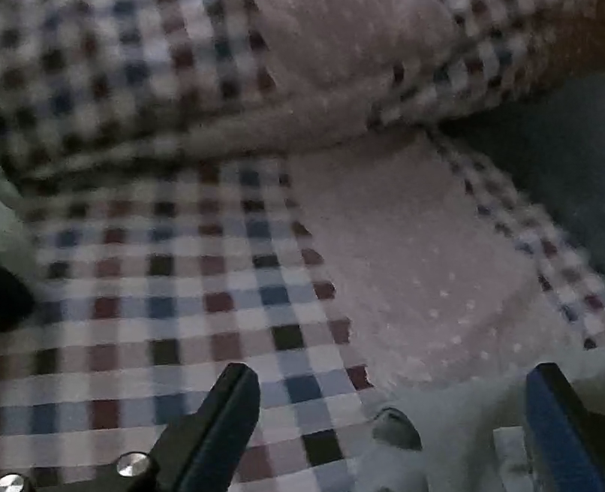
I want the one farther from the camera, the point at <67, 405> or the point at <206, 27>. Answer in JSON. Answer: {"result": "point at <206, 27>"}
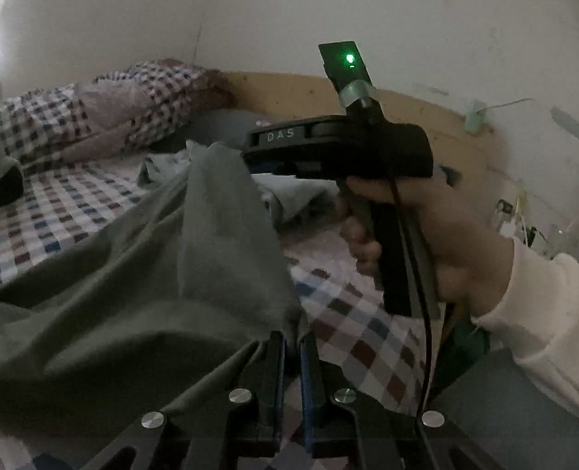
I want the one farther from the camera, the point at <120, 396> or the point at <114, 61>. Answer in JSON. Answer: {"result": "point at <114, 61>"}
